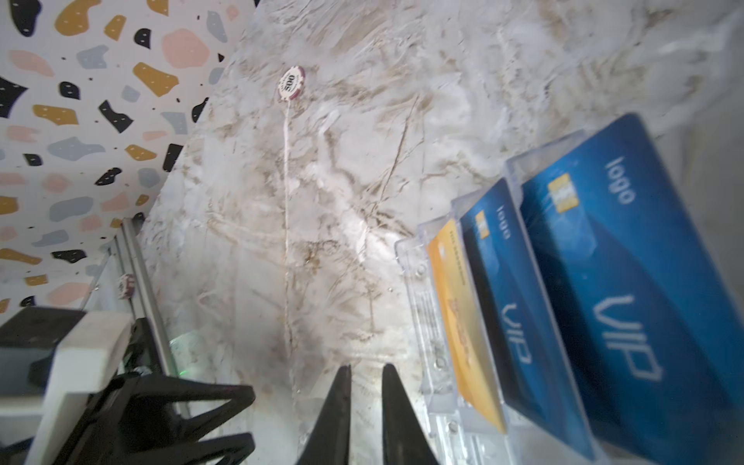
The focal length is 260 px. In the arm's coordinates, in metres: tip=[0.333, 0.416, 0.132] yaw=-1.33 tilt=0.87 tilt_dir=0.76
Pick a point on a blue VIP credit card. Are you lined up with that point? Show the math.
Blue VIP credit card: at (538, 386)
Where the gripper would land if it went straight down: (442, 341)
Offset right in the picture ≈ 0.055 m
Offset up in the picture ≈ -0.003 m
Picture right, in the arm's axes = (cos(yaw), sin(yaw)) = (cos(-1.33), sin(-1.33)) = (0.238, -0.971)
Picture up, in the arm's axes = (-sin(yaw), cos(yaw)) = (0.971, 0.238)
Move = offset right × picture right + offset up × picture up = 0.055 × (0.238, -0.971) + (-0.003) × (0.971, 0.238) = (0.010, -0.054) m
Goal = tip + move = (0.333, 0.416) + (0.010, -0.054) = (0.343, 0.362) m
Distance to move = √(0.010² + (-0.054)²) = 0.055 m
Lined up (within 0.02 m)? 0.055 ≥ 0.02, so no
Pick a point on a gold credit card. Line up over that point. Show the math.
Gold credit card: at (469, 344)
Where the gripper would land if it went straight down: (442, 341)
Offset right in the picture ≈ 0.028 m
Offset up in the picture ≈ 0.006 m
Picture right, in the arm's axes = (cos(yaw), sin(yaw)) = (cos(-1.33), sin(-1.33)) = (0.238, -0.971)
Picture up, in the arm's axes = (-sin(yaw), cos(yaw)) = (0.971, 0.238)
Move = offset right × picture right + offset up × picture up = 0.028 × (0.238, -0.971) + 0.006 × (0.971, 0.238) = (0.012, -0.026) m
Goal = tip + move = (0.333, 0.416) + (0.012, -0.026) = (0.345, 0.390) m
Distance to move = √(0.012² + (-0.026)²) = 0.029 m
Lined up before the move (within 0.02 m)? 0.029 ≥ 0.02, so no
